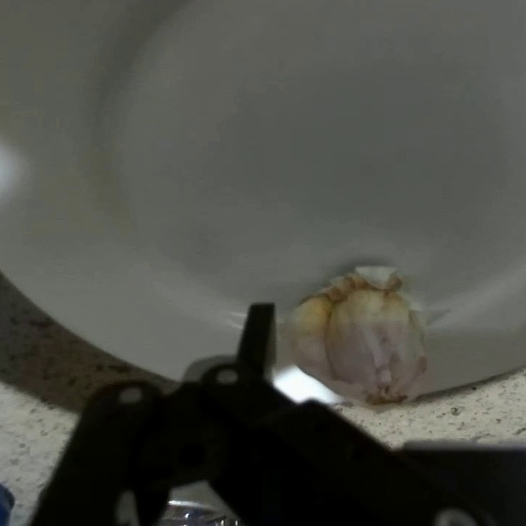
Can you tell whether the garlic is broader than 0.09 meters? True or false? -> False
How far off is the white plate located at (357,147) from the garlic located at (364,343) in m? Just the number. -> 0.066
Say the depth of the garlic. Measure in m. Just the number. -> 0.179
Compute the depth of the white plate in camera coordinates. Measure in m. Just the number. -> 0.151
